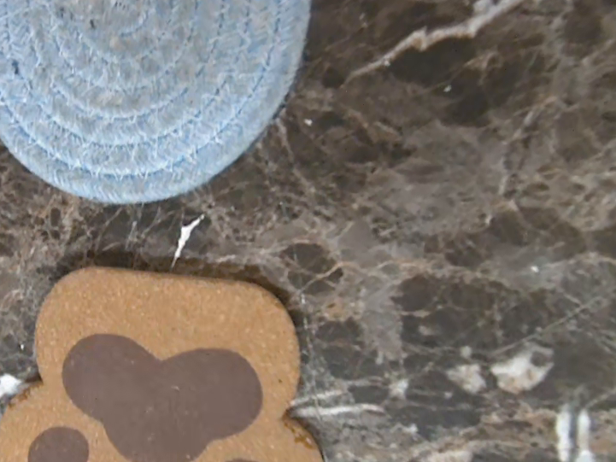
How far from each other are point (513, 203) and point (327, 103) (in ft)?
0.20

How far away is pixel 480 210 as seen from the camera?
19.6 cm

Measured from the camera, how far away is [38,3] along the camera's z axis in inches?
6.90

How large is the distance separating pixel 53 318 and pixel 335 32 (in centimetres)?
12.1

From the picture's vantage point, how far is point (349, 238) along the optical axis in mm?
193

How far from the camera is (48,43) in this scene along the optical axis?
0.18 m

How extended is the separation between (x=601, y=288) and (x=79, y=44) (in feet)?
0.56

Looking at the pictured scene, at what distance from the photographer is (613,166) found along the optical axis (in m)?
0.20

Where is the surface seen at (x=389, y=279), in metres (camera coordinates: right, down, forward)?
(0.023, 0.015, 0.195)

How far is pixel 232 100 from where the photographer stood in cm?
18.1

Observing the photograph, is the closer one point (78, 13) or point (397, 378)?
point (78, 13)

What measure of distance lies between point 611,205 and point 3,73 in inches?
7.24

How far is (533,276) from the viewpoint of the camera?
19.8 cm

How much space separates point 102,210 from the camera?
7.32 inches

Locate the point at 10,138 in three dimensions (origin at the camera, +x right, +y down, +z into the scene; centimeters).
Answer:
(-9.5, -3.0, 17.5)

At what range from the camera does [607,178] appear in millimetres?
198

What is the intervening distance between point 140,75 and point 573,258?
0.449 feet

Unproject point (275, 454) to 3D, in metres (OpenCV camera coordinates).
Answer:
(-0.010, 0.069, 0.189)
